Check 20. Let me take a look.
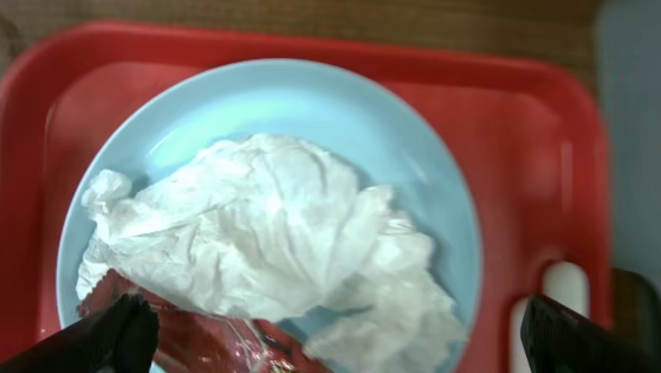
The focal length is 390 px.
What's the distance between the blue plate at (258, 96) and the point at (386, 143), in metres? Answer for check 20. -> 0.071 m
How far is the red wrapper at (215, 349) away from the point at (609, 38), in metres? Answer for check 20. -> 0.284 m
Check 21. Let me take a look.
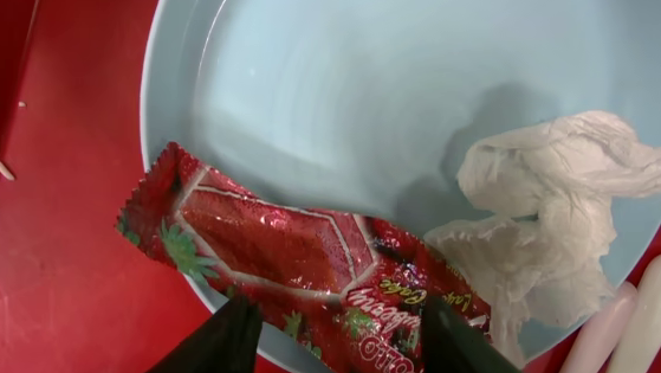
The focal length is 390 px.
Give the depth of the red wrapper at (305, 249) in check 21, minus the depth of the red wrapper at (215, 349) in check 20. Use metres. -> -0.057 m
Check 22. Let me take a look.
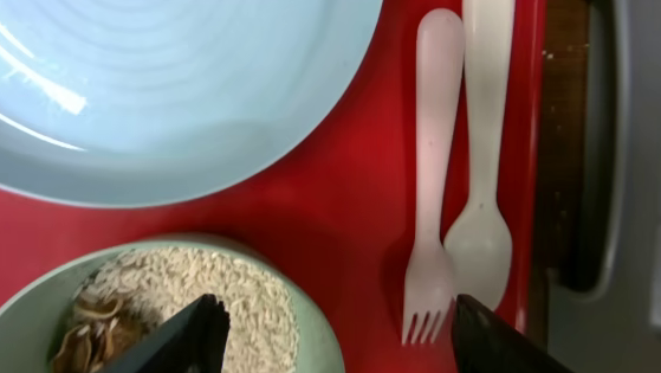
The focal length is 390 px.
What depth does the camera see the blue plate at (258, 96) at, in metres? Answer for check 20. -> 0.192 m
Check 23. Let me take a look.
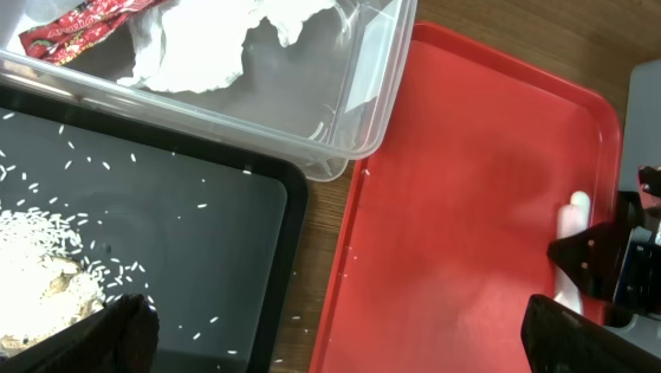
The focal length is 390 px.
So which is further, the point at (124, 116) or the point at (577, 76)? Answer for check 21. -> the point at (577, 76)
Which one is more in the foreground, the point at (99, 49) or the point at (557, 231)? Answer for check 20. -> the point at (99, 49)
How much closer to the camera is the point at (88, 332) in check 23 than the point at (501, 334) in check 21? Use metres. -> 0.059 m
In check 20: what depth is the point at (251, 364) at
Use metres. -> 0.166 m
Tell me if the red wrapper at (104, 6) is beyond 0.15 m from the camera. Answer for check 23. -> yes
